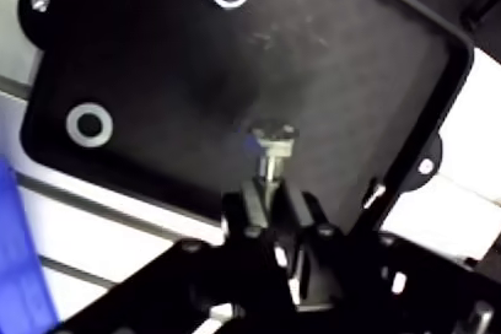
Could you estimate how far the black tray at <334, 58> is from the camera?
=> I'd estimate 22.3 cm.
From this photo, how wide is the washer at <85, 109>?
=> 2.3 cm wide.
